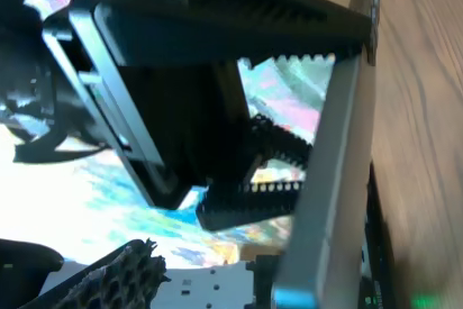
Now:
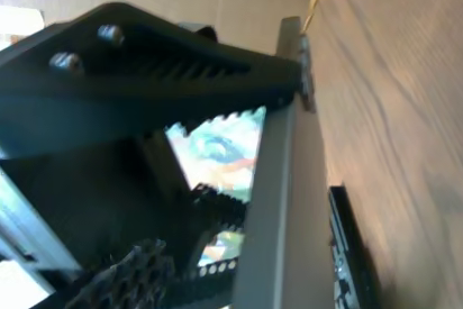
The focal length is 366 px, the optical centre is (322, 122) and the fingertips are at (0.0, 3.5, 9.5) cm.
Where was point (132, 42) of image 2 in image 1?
out of view
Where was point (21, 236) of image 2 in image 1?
[124, 129]
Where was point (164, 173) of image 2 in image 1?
[231, 100]
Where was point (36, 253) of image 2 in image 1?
[132, 145]
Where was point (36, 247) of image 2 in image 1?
[133, 140]
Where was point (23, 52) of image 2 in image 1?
out of view
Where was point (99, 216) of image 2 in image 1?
[180, 126]
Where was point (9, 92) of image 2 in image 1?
[134, 10]
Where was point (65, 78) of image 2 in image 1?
[176, 4]
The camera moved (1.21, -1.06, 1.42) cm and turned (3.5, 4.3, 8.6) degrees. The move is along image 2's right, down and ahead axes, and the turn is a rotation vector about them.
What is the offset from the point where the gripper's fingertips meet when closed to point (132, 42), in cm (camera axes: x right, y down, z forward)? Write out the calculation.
Same point in image 1: out of view, so can't triangulate
Depth ≈ 11.7 cm
Right of the camera = (x - centre x) * depth / focal length = (132 - 322) * 11.7 / 366 = -6.1 cm
Down from the camera = (y - centre y) * depth / focal length = (42 - 122) * 11.7 / 366 = -2.6 cm
From the fingertips = (right, down, depth) - fingertips = (-6.1, -2.6, 11.7) - (0.0, 3.5, 9.5) = (-6.1, -6.1, 2.2) cm
Is that point where the fingertips would close? no
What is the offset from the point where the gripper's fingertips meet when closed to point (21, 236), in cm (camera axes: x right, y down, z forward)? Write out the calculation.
Same point in image 1: (124, 129)
Lens distortion: small
With the camera's turn undone = (124, 129) rotated by (-3.5, -4.3, -8.6) degrees = (91, 185)
Parallax in x = 91 - 21 = 70 px
Pixels from centre = 91 - 322 = -231 px
Depth = (focal length * move right - pixels from centre * move ahead) / parallax = (366 * 1.21 - (-231) * 1.42) / 70 = (442.86 - (-328.02)) / 70 = 770.88 / 70 = 11.0 cm
Right of the camera ≈ -9.2 cm
Down from the camera ≈ 3.5 cm
From the fingertips = (right, down, depth) - fingertips = (-9.2, 3.5, 11.0) - (0.0, 3.5, 9.5) = (-9.2, 0.0, 1.5) cm
Is that point where the fingertips would close? no
